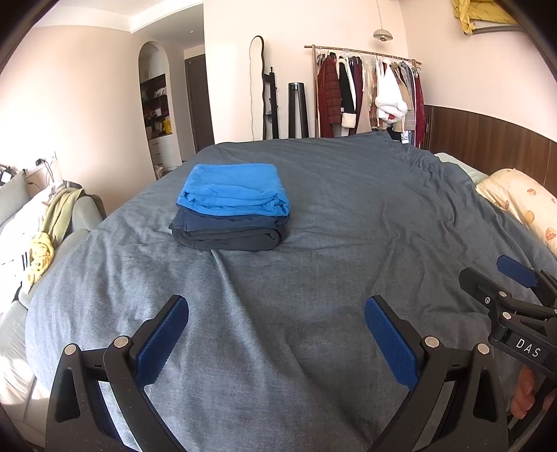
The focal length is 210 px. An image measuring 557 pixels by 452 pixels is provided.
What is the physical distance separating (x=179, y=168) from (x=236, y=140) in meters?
1.03

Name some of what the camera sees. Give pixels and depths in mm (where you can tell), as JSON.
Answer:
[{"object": "patterned pillow", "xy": [522, 208]}, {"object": "clothes rack", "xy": [368, 93], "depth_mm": 1241}, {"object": "grey-blue bed cover", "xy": [331, 216], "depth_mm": 520}]

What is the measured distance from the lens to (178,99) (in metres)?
2.56

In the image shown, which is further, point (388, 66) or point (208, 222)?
point (388, 66)

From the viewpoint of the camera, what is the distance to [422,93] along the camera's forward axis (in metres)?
1.16

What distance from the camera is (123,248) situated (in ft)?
1.43

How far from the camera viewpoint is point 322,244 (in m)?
0.42

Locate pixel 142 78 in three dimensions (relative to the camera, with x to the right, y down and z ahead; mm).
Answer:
(-2084, -2426, 2130)

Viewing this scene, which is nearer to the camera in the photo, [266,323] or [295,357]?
[295,357]

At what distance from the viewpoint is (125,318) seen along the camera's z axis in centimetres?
26.8

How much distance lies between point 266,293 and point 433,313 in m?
0.26

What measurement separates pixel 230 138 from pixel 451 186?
1.86 meters

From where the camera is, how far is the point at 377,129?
1409mm

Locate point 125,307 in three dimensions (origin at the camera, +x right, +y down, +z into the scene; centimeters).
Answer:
(-26.2, 12.5, 28.8)

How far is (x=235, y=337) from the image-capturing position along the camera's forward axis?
228mm

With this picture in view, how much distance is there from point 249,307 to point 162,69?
11.334ft

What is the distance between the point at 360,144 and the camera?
4.144 ft

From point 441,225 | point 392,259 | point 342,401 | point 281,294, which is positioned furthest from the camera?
point 441,225
